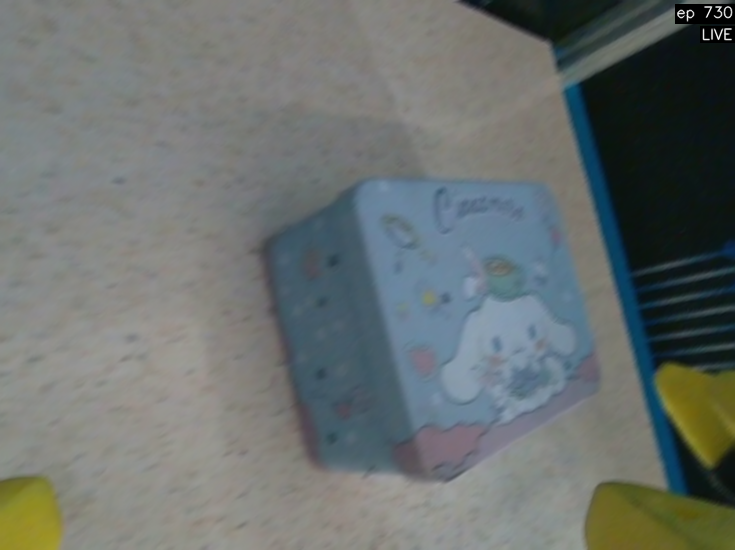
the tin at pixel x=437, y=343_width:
12.6 centimeters.
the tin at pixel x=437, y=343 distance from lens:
22.9 centimeters.
